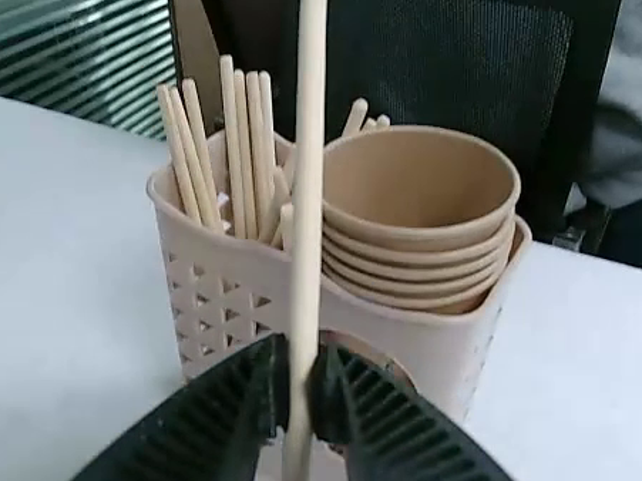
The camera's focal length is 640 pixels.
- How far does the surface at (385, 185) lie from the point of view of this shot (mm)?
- 257 mm, roughly.
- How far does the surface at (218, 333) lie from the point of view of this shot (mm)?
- 291 mm, roughly.
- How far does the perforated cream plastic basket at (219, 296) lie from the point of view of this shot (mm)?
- 270 mm, roughly.
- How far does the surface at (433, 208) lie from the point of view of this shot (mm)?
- 261 mm, roughly.
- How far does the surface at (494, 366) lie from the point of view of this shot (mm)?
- 401 mm, roughly.
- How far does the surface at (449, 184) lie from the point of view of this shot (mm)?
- 253 mm, roughly.
